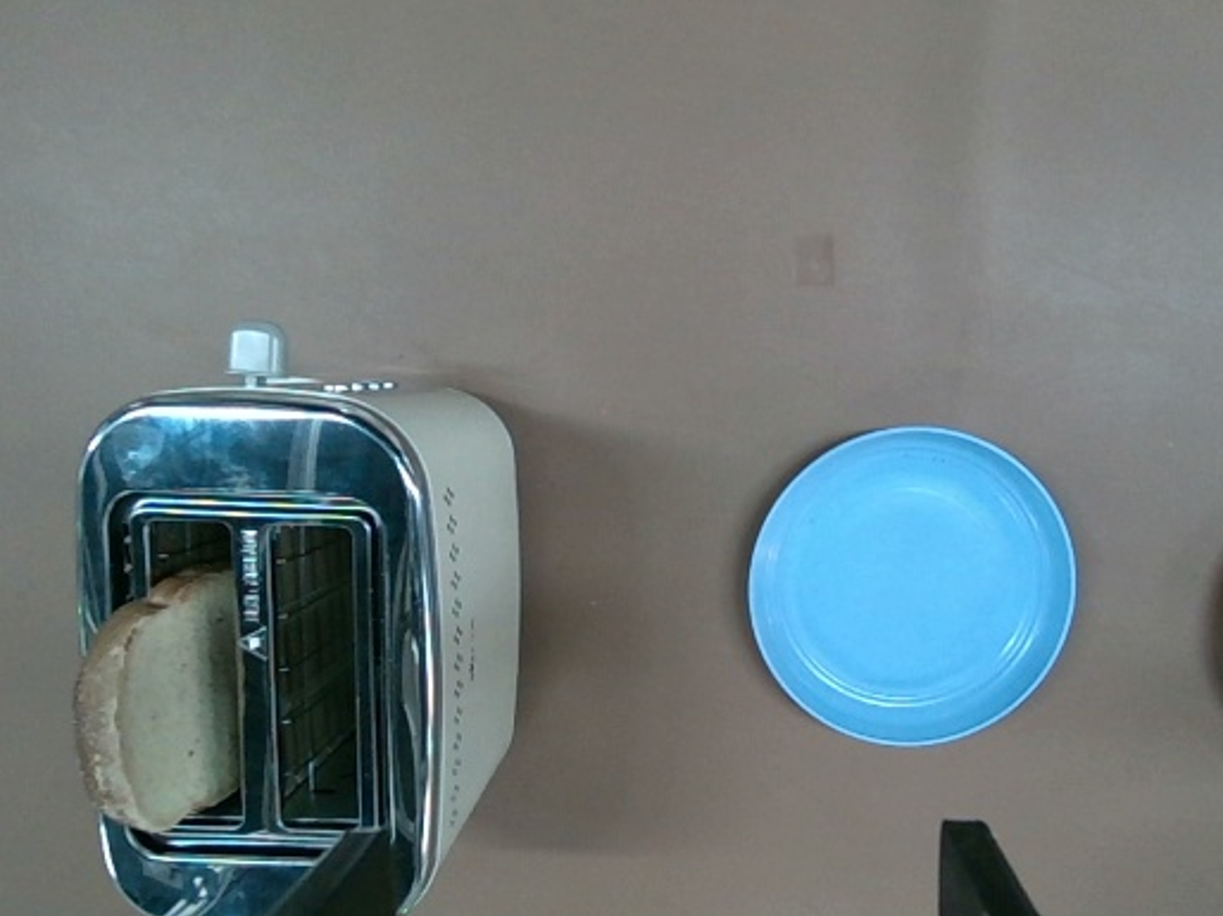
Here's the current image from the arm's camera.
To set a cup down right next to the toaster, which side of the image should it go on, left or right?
left
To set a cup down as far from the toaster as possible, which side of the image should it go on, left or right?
right
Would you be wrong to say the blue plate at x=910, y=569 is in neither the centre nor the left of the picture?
no
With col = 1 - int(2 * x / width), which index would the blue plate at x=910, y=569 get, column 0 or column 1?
column 0
